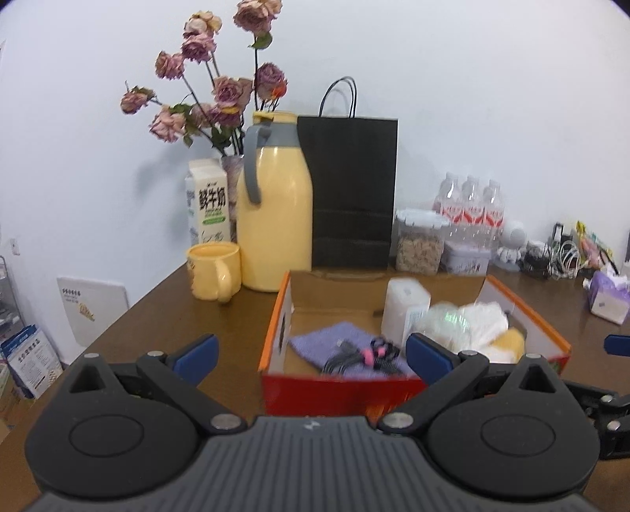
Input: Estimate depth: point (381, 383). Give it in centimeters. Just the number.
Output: 22.0
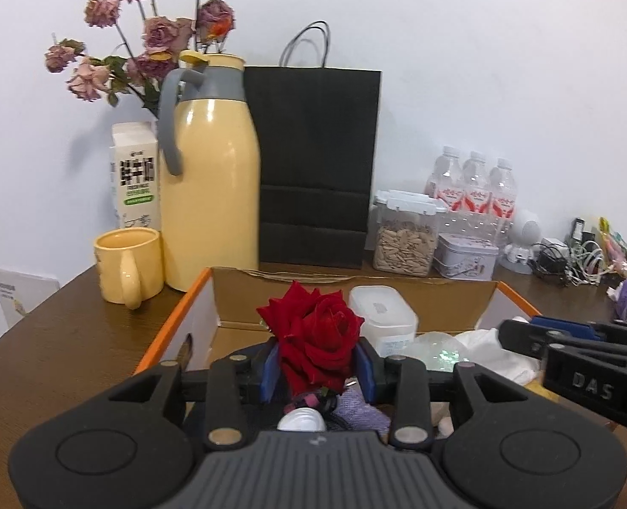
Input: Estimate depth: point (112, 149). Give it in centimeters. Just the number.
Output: 42.0
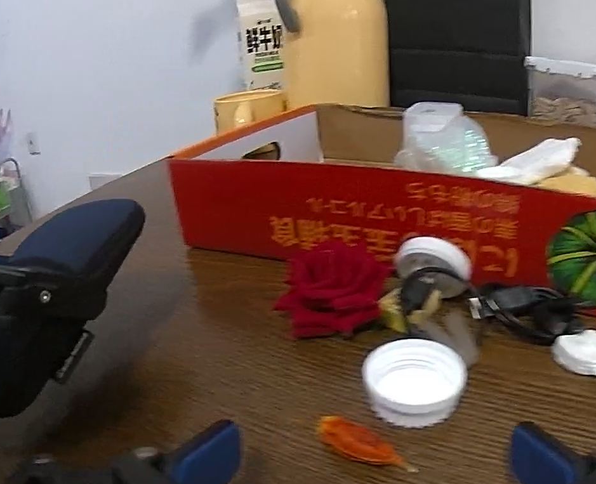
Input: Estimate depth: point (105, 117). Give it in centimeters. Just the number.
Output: 126.2
